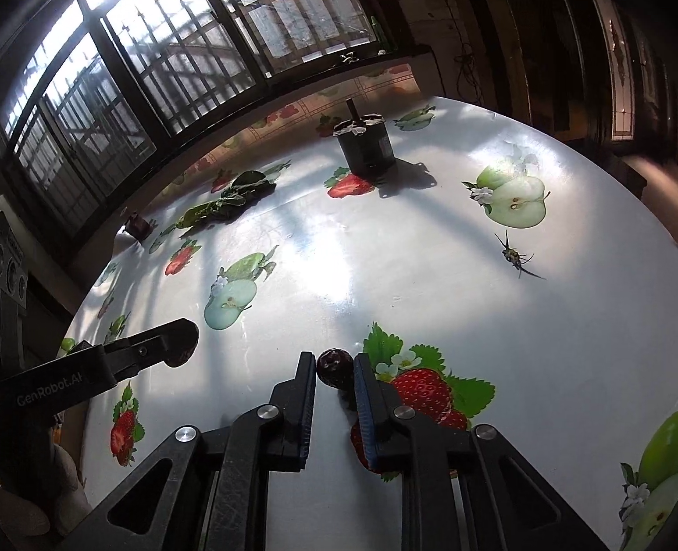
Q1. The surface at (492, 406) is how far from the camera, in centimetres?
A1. Around 10 centimetres.

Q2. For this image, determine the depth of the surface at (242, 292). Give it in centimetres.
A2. About 23 centimetres from the camera.

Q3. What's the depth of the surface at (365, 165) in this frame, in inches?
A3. Approximately 11 inches.

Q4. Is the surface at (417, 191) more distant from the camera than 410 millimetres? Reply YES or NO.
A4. NO

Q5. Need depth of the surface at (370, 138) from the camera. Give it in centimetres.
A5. 26 centimetres or so.

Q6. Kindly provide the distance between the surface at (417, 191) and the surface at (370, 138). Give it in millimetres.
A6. My estimate is 83 millimetres.

